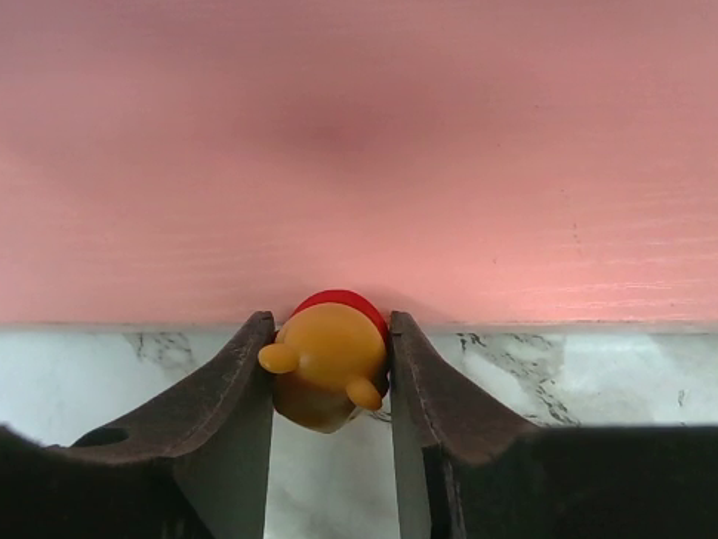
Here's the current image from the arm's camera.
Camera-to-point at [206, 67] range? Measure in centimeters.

From the look of it, the point at [206, 67] is 18.2 cm from the camera.

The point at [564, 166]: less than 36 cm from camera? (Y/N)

Y

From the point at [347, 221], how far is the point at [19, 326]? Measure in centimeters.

From the point at [347, 221] to the point at [19, 326] it is 10.5 cm.

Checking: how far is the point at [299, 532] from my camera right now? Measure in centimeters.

The camera depth at the point at [299, 532] is 17.2 cm.

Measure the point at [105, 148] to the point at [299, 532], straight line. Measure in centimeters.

The real-world distance between the point at [105, 148] and the point at [299, 532] is approximately 13.1 cm.

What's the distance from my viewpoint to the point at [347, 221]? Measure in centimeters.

The depth of the point at [347, 221] is 16.3 cm.

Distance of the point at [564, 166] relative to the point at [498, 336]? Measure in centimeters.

The direct distance between the point at [498, 336] and the point at [564, 166] works out to 5.4 cm.

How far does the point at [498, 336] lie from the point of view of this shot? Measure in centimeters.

The estimated depth of the point at [498, 336] from the camera is 17.8 cm.

